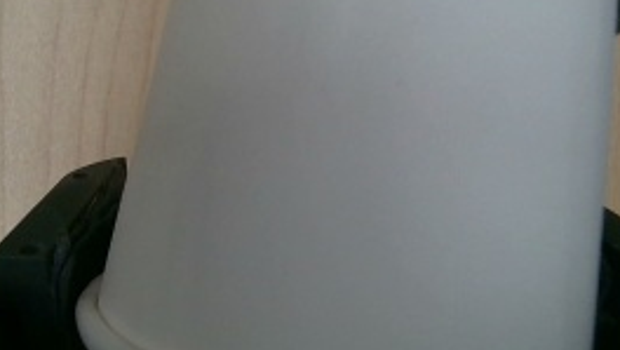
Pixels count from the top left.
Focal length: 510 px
Determine whether the cup located at 365,172 is located at a distance greater than 0.91 inches from the camera.
(A) Yes
(B) No
Answer: (A) Yes
What's the z-distance of pixel 374,179 from the camera?
(A) 1.0 inches
(B) 1.9 inches
Answer: (B) 1.9 inches
how far away is pixel 76,139 from the camera in this shot
(A) 5.1 inches
(B) 3.2 inches
Answer: (A) 5.1 inches
Does the gap between the lens and pixel 367,106 exceed 0.8 inches?
(A) No
(B) Yes
Answer: (B) Yes
How far is pixel 22,5 beyond pixel 477,71 as seen from the camera?
(A) 1.1 inches
(B) 2.9 inches
(C) 4.7 inches
(D) 1.8 inches
Answer: (B) 2.9 inches
